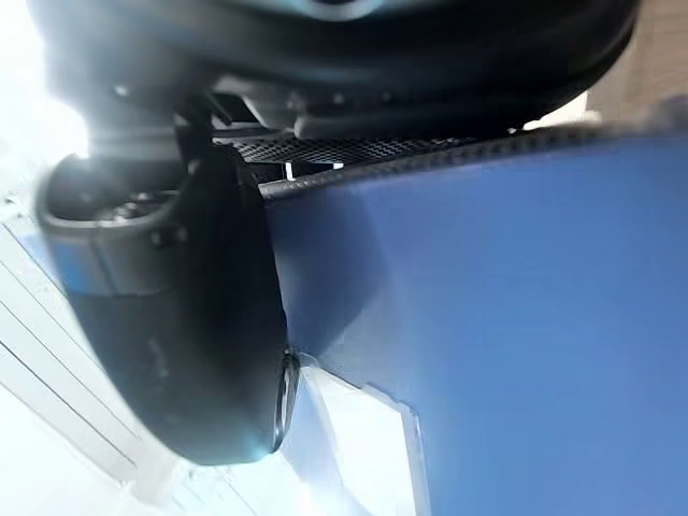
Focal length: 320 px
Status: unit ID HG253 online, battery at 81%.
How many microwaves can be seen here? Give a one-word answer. Zero
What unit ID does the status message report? The status message reports unit ID HG253.
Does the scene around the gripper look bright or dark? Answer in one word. Bright
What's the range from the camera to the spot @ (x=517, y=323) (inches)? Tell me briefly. Somewhere near 2.5 inches.
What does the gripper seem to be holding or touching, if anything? A flat blue panel or sheet
